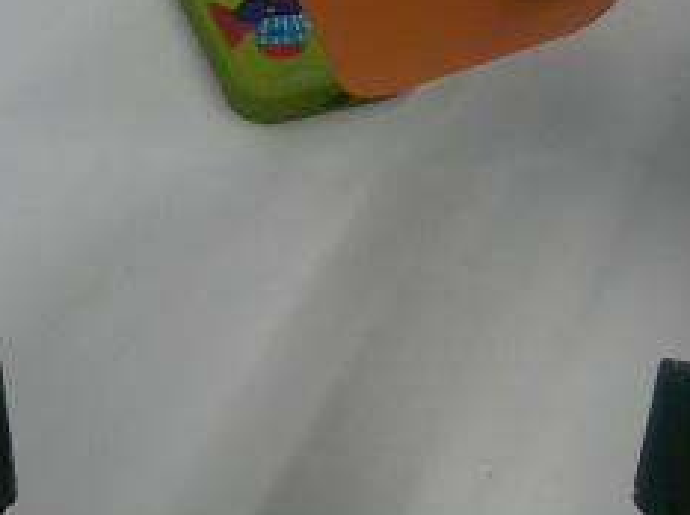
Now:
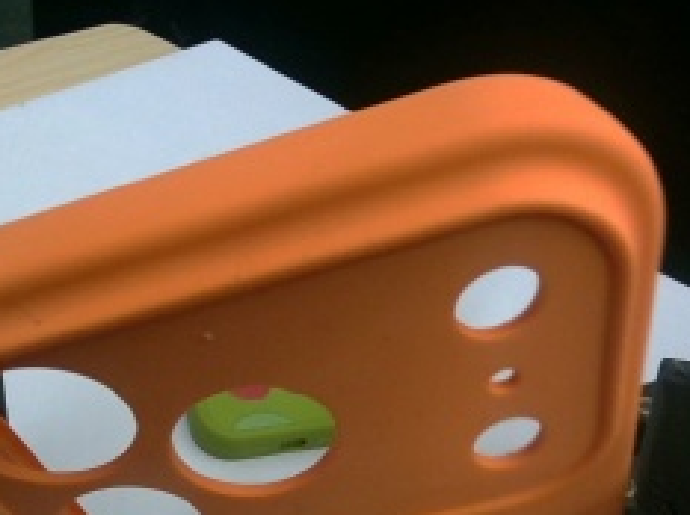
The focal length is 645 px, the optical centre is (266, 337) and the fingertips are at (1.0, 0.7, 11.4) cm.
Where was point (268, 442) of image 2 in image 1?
[309, 100]
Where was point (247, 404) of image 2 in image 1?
[280, 63]
